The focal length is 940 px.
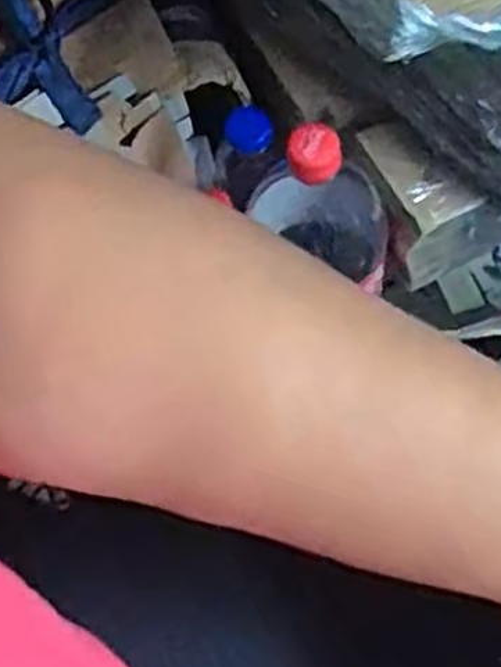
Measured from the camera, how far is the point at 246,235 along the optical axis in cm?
22.7

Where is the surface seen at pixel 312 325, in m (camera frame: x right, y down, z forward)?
(0.015, -0.002, 0.222)

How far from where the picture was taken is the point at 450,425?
21.7cm

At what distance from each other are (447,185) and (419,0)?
23.6 cm

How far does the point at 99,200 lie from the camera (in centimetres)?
22.0

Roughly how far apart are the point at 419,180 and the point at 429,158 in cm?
1.6

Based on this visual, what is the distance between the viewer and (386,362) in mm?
221

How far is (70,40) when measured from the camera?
54.1cm

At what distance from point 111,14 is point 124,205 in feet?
1.201

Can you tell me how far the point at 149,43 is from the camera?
0.584 m

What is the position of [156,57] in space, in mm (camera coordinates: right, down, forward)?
(-61, -178, 596)

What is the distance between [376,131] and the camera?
2.030 feet

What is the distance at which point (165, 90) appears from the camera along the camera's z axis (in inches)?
24.62

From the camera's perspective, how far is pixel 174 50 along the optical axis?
60.8cm

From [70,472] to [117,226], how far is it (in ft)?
0.212

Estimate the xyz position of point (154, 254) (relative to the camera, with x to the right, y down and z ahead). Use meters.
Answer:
(-0.022, -0.018, 0.219)

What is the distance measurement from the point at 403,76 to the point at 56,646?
43.9 centimetres

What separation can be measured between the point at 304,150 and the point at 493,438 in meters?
0.326
